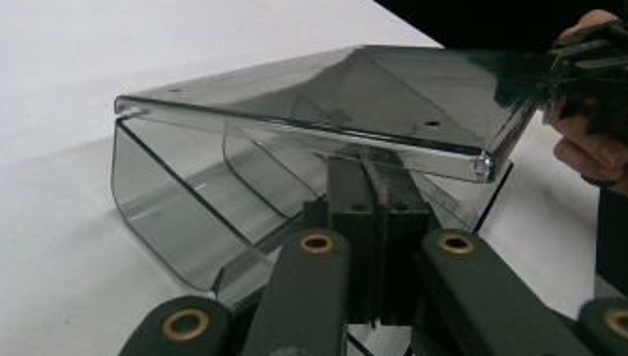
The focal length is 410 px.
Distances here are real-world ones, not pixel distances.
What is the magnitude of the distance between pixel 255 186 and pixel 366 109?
0.091 m

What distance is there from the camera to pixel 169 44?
0.280m

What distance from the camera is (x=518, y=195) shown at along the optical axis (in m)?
0.318

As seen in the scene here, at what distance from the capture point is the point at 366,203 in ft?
0.285

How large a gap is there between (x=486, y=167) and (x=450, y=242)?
22 mm

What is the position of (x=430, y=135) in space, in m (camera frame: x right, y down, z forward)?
(0.029, -0.011, 0.101)

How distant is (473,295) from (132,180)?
128 millimetres

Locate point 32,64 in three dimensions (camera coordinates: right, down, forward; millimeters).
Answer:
(-146, -59, 211)

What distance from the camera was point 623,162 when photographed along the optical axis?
26.9 centimetres

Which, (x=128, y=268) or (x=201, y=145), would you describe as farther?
(x=201, y=145)

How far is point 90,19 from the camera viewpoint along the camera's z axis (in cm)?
26.4

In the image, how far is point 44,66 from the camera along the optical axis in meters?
0.214

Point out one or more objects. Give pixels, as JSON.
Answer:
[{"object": "lid", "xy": [343, 90]}]

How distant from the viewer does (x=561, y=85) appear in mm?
228

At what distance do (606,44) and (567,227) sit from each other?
0.136 metres

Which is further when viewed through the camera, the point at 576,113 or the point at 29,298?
the point at 576,113

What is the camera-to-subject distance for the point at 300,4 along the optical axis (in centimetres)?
44.7

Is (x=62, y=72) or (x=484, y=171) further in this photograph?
(x=62, y=72)
